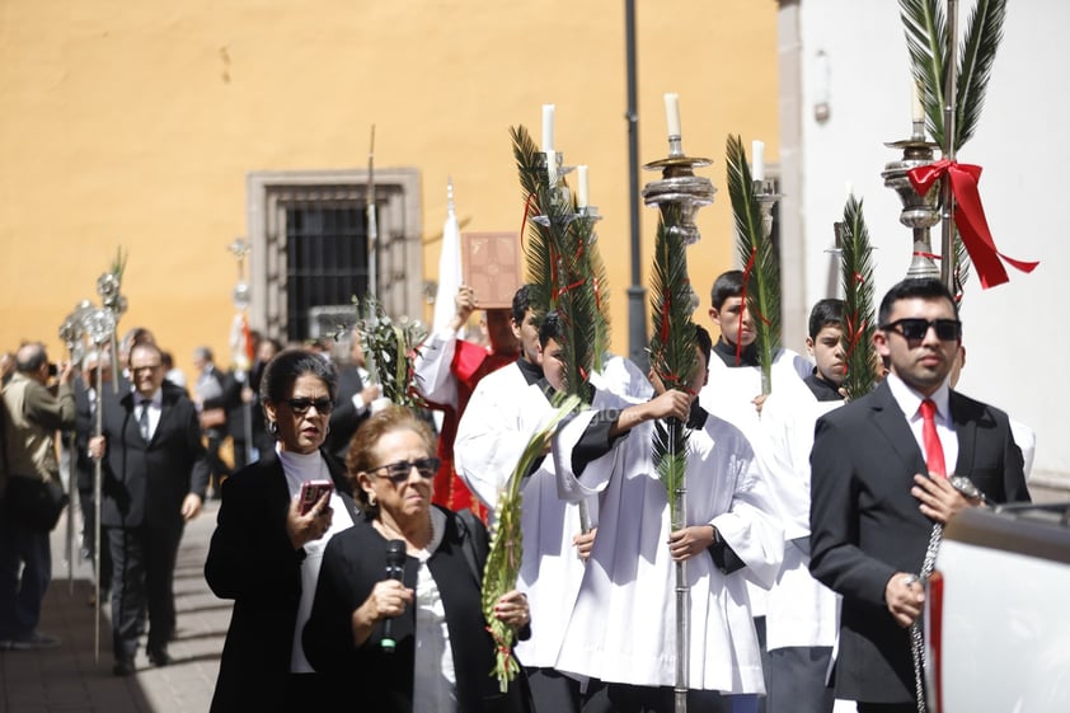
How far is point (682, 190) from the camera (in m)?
10.19
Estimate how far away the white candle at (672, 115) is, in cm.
1020.0
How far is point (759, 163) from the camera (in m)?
11.72
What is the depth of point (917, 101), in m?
10.66
